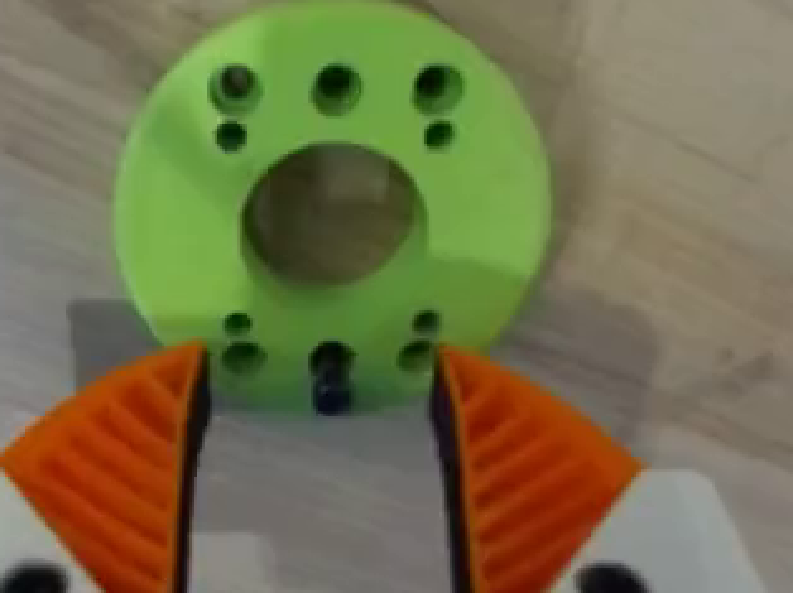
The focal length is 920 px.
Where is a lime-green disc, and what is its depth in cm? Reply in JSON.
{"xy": [241, 109], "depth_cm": 17.7}
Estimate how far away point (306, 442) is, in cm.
23.4
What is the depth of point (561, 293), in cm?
21.8
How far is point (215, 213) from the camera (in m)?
0.184
